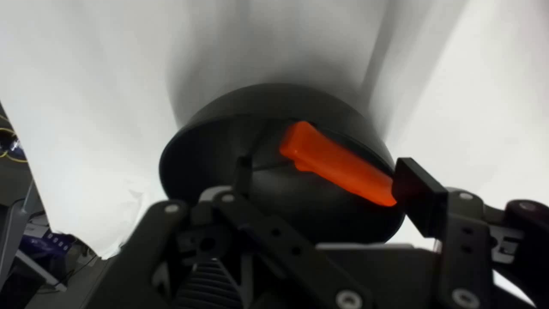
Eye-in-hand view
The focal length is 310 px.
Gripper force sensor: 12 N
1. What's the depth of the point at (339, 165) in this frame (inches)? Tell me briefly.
The depth of the point at (339, 165) is 7.0 in.
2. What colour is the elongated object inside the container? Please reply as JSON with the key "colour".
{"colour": "orange"}
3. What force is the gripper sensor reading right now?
12 N
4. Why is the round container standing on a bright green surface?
The surface under the container is actually white, not green.
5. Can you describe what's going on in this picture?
A black gripper is reaching in from the bottom and right edges, over a dark round container that holds a bright orange object. The container sits on a white surface, and some cables and other clutter can be seen at the left edge.
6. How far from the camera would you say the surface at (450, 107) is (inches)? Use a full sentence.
Relative to the camera, the surface at (450, 107) sits at a depth of 8.7 in.
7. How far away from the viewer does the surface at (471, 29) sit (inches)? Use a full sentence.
Measured from the camera, the surface at (471, 29) is 7.2 in away.
